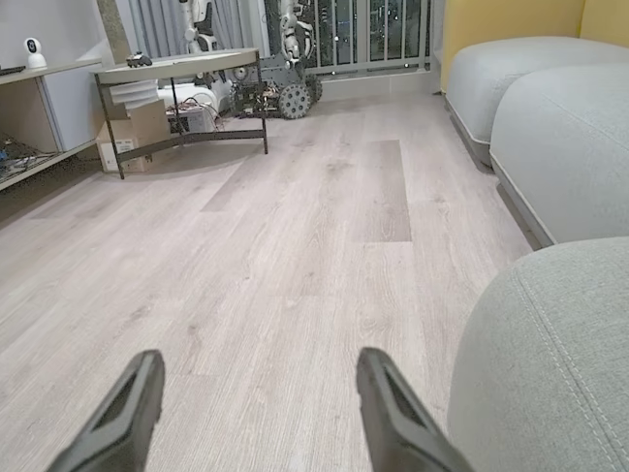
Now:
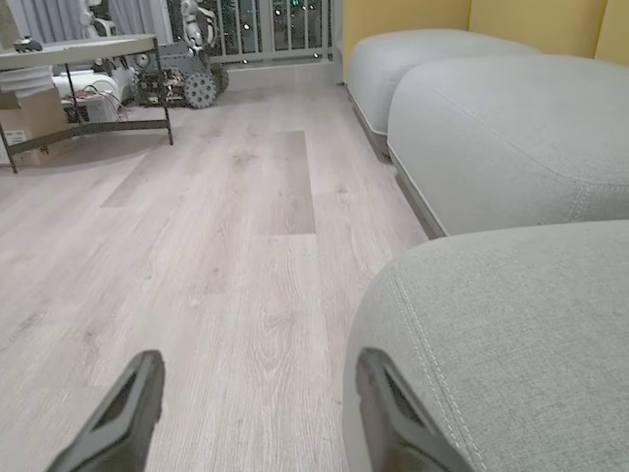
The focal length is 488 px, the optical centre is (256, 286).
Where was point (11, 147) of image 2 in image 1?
[119, 155]
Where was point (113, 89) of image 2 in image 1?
[212, 101]
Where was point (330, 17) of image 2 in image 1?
[429, 27]
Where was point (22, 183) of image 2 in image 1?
[129, 188]
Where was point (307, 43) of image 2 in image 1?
[403, 53]
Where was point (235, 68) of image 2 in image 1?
[329, 79]
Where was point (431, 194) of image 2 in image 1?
[540, 205]
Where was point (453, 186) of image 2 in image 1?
[566, 196]
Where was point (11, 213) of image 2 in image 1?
[118, 215]
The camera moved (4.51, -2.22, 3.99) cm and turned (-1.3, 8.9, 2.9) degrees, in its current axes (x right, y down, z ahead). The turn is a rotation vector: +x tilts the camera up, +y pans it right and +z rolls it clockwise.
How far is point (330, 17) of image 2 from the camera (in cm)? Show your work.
Same point in image 1: (429, 27)
Lens distortion: small
Without the rotation = (429, 27) rotated by (1.3, -8.9, -2.9) degrees = (336, 17)
Parallax in x = 336 - 330 = 6 px, too small to triangulate
Depth by eye ≈ 357.2 cm
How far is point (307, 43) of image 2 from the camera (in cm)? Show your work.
Same point in image 1: (403, 53)
Lens distortion: small
Without the rotation = (403, 53) rotated by (1.3, -8.9, -2.9) degrees = (313, 42)
Parallax in x = 313 - 307 = 6 px, too small to triangulate
Depth by eye ≈ 377.6 cm
